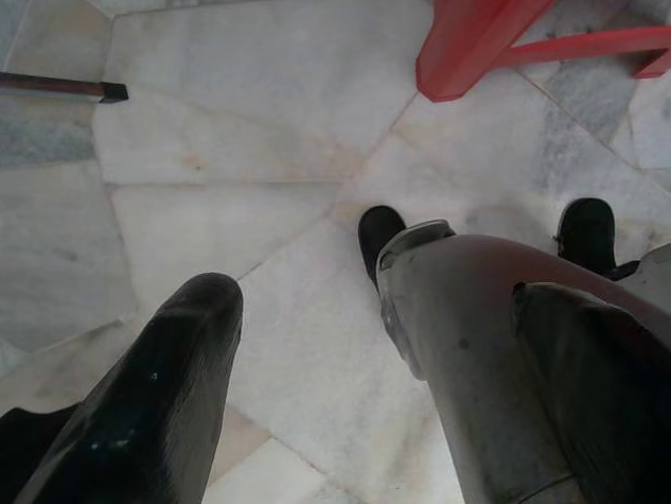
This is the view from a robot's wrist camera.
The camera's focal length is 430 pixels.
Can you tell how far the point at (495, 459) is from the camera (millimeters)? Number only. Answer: 95
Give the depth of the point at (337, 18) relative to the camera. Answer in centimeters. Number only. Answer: 59.1
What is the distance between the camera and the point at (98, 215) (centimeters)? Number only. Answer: 62.6
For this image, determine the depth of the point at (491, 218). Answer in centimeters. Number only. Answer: 61.4
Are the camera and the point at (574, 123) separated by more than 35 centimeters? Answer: Yes
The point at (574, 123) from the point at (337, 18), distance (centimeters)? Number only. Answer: 35.9
